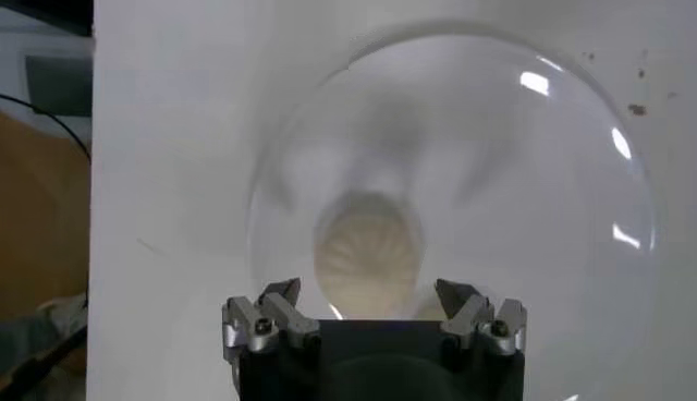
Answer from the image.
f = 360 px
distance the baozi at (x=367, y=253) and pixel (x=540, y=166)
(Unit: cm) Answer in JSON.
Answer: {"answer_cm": 15.8}
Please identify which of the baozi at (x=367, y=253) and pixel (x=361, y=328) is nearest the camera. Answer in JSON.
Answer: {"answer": "pixel (x=361, y=328)"}
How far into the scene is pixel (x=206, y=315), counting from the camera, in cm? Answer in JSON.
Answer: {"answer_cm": 29.7}
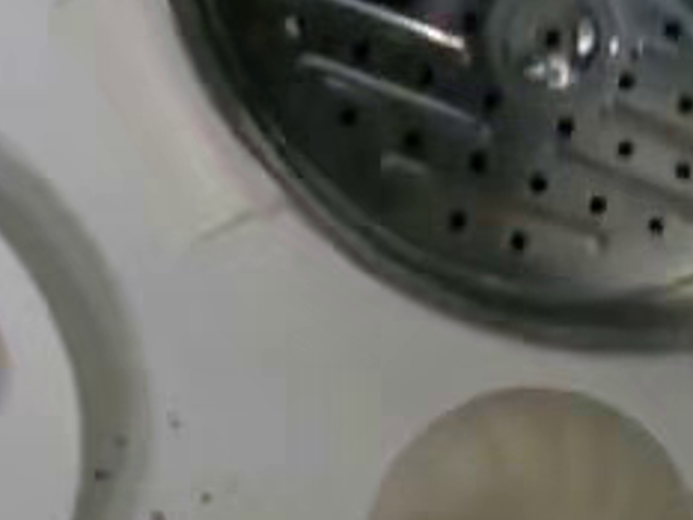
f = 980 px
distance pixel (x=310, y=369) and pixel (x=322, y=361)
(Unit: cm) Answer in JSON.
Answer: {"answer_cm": 0.8}
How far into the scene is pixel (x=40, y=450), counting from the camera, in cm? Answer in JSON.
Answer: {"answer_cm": 53.0}
